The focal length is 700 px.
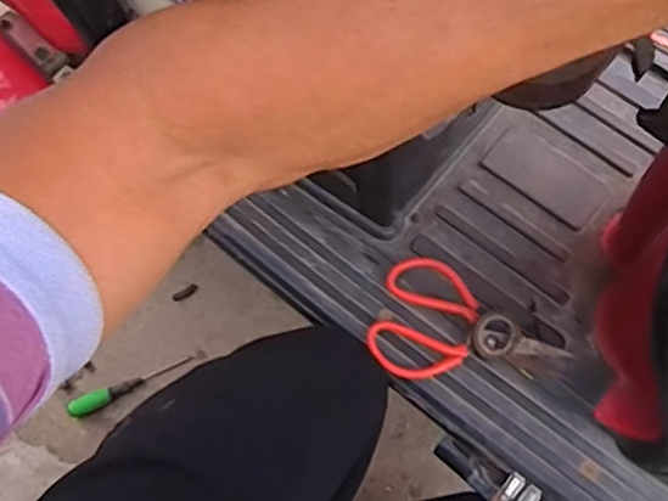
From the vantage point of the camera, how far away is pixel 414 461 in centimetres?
88.9

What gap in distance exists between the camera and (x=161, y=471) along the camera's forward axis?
0.562 metres

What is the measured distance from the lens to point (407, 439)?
0.903 metres

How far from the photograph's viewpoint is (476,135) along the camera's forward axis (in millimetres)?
786

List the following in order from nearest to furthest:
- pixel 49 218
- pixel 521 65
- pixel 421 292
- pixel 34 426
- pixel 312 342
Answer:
pixel 49 218
pixel 521 65
pixel 312 342
pixel 421 292
pixel 34 426

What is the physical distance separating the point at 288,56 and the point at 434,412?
1.721ft

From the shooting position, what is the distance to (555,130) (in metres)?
0.785

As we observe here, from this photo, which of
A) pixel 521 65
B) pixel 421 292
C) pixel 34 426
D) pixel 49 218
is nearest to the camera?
pixel 49 218

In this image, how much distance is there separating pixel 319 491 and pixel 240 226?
29.5 cm

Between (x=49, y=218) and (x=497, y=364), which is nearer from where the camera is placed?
(x=49, y=218)

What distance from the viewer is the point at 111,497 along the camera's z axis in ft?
1.809

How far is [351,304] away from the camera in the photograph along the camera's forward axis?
73.4 cm

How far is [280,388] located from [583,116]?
1.547 feet

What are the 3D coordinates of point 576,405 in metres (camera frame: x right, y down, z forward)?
(0.237, 0.152, 0.680)

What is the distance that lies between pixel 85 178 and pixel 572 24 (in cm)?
17.8

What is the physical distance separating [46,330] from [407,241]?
0.555 meters

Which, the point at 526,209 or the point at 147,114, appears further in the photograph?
the point at 526,209

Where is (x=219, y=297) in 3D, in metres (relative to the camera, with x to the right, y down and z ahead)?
(-0.163, 0.067, 0.991)

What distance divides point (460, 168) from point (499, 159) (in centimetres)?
4.5

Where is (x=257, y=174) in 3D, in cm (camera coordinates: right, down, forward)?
(-3.0, -3.0, 27.4)

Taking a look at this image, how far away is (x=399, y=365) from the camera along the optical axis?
0.693 m

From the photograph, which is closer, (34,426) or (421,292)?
(421,292)

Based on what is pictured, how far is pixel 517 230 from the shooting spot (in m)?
0.750
